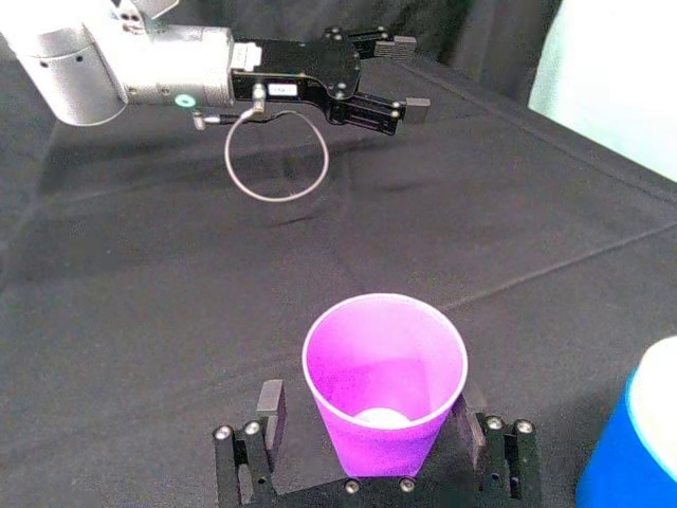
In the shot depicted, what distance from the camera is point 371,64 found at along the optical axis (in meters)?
0.719

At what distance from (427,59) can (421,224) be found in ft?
1.615

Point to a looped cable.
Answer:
[277, 159]

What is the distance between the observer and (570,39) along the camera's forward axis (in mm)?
768

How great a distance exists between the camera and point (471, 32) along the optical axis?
0.776 m

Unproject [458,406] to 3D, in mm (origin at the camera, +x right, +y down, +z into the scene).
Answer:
(46, 58, 164)

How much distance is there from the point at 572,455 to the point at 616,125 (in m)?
0.716

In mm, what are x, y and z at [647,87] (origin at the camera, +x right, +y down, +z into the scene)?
(489, -278, 662)

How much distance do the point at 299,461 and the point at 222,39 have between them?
0.282 meters

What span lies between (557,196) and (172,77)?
0.348 metres

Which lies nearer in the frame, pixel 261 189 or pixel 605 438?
pixel 605 438

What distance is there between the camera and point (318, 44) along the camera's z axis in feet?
1.057

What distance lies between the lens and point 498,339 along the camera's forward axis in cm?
27.0

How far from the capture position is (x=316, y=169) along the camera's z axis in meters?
0.439

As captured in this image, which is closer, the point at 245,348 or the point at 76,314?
the point at 245,348

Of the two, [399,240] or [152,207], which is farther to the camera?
[152,207]

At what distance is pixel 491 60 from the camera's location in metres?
0.786

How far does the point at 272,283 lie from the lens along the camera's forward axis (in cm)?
31.3
